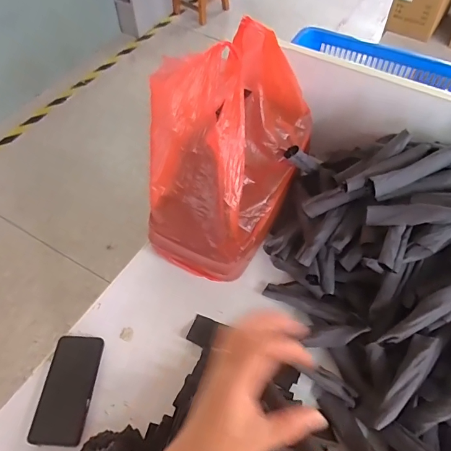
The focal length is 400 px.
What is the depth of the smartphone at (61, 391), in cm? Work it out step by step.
Opposite edges: (86, 337), (51, 445)
Actual size across the view ≈ 18.3 cm
Size in the image = sqrt((86 - 51)^2 + (445 - 337)^2) = 114 px
Depth = focal length * actual size / size in the image = 400 * 18.3 / 114 = 64.2 cm
